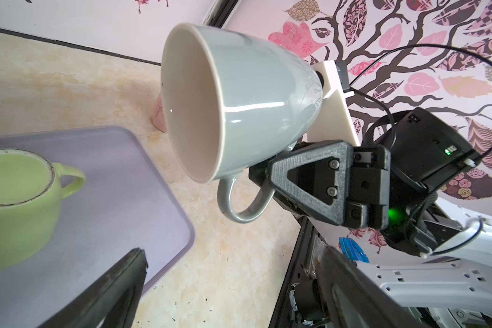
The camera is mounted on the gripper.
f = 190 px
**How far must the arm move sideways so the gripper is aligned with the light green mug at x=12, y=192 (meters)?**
The lateral shift required before the jaws line up with the light green mug at x=12, y=192 is 0.182 meters to the left.

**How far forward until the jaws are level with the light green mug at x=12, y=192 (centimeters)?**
To be level with the light green mug at x=12, y=192, the gripper must still advance 6.3 centimeters.

